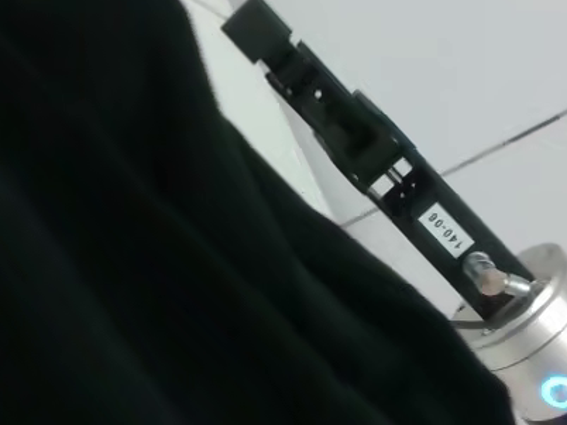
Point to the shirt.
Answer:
(19,254)

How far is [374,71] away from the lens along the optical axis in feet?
2.30

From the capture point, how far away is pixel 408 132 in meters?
0.69

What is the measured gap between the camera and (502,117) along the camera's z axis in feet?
2.21

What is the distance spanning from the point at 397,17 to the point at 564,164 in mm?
174

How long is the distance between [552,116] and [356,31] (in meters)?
0.17

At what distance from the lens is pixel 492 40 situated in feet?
2.22

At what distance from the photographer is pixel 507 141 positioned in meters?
0.67

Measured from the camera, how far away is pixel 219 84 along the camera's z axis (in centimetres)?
58.1

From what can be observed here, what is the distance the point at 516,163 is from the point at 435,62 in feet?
0.33

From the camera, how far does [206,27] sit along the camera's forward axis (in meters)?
0.62

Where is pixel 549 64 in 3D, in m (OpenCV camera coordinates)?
(0.202, -0.113, 0.665)

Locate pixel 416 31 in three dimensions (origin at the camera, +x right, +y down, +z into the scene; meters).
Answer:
(0.107, -0.146, 0.692)

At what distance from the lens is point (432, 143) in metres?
0.69

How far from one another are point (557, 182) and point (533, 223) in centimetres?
3.6
